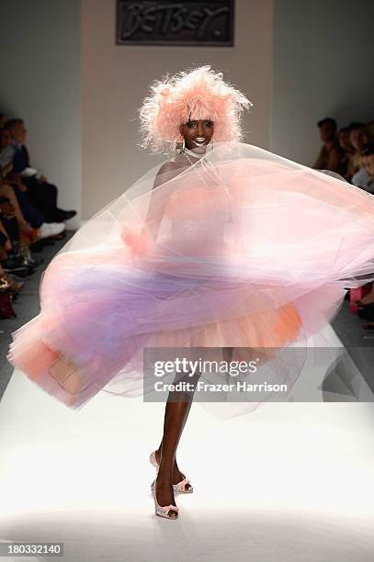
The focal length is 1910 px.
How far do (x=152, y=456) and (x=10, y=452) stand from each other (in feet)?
1.85

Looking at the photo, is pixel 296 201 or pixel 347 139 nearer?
pixel 296 201

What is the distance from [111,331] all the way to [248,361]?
37 centimetres

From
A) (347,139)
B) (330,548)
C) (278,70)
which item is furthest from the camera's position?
(278,70)

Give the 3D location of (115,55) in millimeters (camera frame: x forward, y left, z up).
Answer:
(16705, 627, 1975)

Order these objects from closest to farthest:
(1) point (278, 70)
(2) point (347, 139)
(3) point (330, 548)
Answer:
(3) point (330, 548) < (2) point (347, 139) < (1) point (278, 70)

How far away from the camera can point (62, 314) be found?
4.73 m

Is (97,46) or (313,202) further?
(97,46)

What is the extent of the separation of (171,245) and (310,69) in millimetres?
11288

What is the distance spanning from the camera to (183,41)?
16.6 m

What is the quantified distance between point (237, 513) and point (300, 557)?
1.61 feet

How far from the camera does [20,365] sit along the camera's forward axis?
4745 mm

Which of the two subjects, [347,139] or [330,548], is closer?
[330,548]

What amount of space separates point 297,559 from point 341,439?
1.60 metres

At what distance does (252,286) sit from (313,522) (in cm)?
62

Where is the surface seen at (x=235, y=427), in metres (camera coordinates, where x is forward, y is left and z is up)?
(6.21, -0.16, -0.48)

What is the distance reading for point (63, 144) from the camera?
608 inches

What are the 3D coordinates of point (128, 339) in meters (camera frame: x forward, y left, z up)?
(4.67, 0.14, -0.14)

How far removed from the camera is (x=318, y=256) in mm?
4865

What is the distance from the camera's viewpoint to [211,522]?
4761mm

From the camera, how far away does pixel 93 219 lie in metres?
5.21

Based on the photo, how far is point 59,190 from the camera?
15.5m

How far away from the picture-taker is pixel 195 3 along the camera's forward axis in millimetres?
16402
